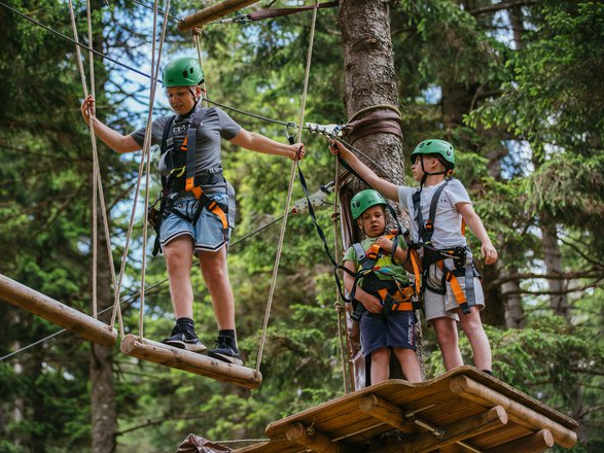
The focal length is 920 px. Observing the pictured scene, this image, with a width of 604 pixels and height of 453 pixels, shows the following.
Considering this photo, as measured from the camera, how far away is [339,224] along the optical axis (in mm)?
9929

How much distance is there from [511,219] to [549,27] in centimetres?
221

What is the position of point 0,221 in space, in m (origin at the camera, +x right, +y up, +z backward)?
(-4.34, 0.07, -13.24)

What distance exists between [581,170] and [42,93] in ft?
24.1

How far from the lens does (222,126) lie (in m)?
5.66

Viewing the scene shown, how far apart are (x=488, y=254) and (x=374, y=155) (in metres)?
1.29

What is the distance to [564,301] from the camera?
1539cm

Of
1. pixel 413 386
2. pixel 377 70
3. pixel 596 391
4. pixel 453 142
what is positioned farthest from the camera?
pixel 596 391

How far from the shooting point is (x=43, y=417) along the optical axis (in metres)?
17.0

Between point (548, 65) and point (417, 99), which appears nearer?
point (548, 65)

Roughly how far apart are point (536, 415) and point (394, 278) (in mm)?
1122

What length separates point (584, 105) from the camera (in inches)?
384

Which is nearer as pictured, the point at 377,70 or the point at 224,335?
the point at 224,335

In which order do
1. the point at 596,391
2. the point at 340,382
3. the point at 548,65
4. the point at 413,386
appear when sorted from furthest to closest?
the point at 596,391
the point at 340,382
the point at 548,65
the point at 413,386

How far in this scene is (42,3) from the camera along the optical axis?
37.5ft

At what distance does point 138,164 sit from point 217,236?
8.84m

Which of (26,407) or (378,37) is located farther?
(26,407)

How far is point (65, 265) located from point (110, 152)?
4170 millimetres

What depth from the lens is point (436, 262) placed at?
553cm

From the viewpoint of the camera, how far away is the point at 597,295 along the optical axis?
19.2 metres

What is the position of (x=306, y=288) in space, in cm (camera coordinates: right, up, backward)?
(7, -102, -1517)

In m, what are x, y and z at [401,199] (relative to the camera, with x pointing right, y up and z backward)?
(0.63, 0.17, -5.85)

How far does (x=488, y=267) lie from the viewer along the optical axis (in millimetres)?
10995
